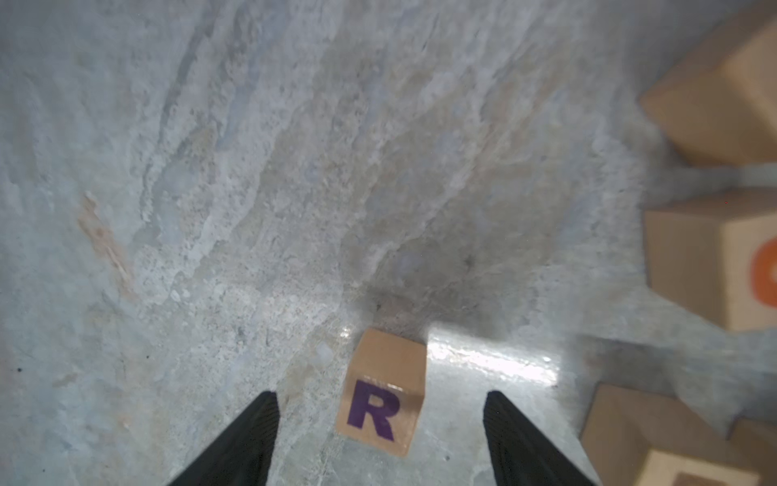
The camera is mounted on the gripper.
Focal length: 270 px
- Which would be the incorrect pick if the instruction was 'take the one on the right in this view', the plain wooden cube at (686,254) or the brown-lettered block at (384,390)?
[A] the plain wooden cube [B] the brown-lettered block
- B
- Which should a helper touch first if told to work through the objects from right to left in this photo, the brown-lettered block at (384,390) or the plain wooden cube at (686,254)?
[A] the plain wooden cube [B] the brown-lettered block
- A
